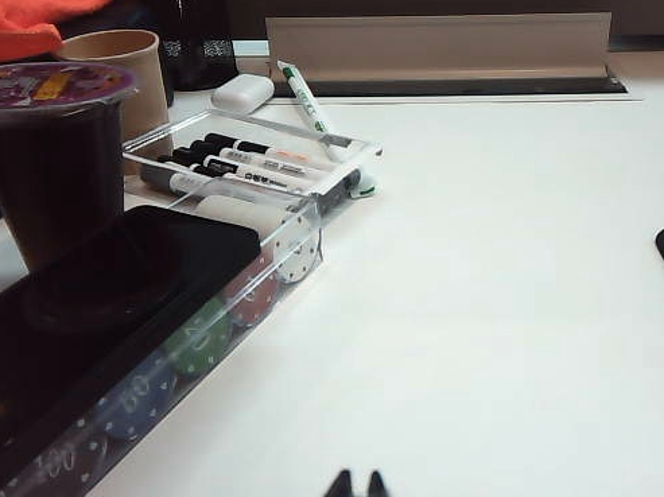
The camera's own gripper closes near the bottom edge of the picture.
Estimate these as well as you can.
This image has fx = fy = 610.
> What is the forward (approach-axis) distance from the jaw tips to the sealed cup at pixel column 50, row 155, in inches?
Close to 8.0 inches.
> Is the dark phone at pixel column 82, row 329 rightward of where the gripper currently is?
No
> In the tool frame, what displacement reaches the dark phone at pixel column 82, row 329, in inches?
The gripper should go 4.8 inches to the left, 2.5 inches down and 5.1 inches forward.
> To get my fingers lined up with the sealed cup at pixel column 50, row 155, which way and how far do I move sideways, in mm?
161 millimetres to the left, roughly.
